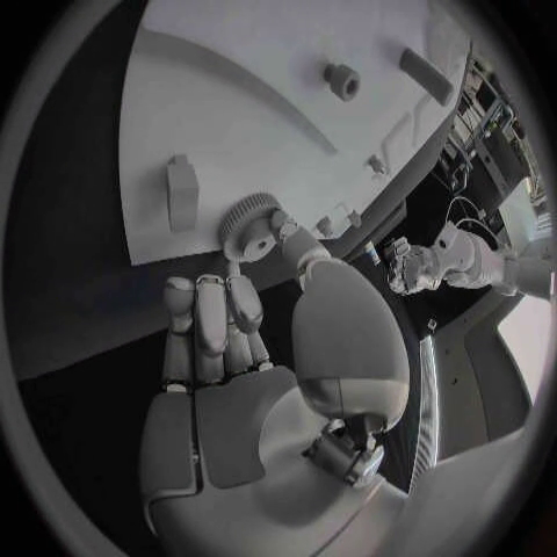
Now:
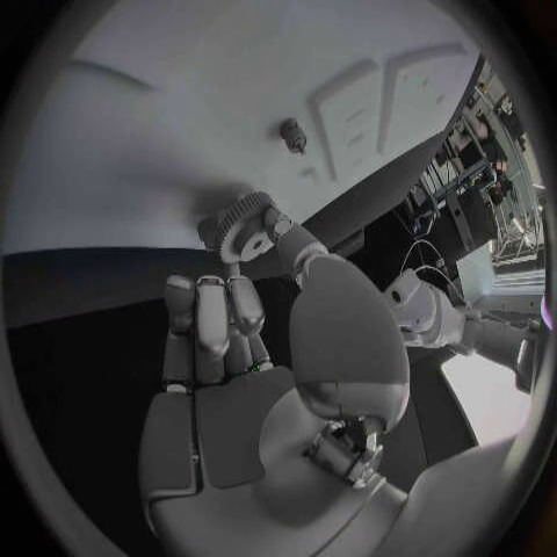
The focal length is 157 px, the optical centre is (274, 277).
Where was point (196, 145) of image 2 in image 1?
[335, 179]
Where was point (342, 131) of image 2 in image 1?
[393, 152]
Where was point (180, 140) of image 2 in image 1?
[330, 178]
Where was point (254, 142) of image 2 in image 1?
[355, 172]
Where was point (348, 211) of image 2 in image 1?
[393, 190]
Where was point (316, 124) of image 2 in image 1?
[381, 153]
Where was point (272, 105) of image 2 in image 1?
[366, 153]
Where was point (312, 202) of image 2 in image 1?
[373, 193]
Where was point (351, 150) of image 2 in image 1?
[397, 157]
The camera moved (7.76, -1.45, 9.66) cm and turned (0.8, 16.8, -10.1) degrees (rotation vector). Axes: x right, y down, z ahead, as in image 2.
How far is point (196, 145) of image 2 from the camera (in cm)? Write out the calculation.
In image 1: (335, 179)
Lens distortion: too large to triangulate
Estimated depth ≈ 7.0 cm
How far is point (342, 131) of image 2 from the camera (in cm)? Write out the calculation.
In image 1: (393, 152)
Lens distortion: too large to triangulate
Estimated depth ≈ 9.5 cm
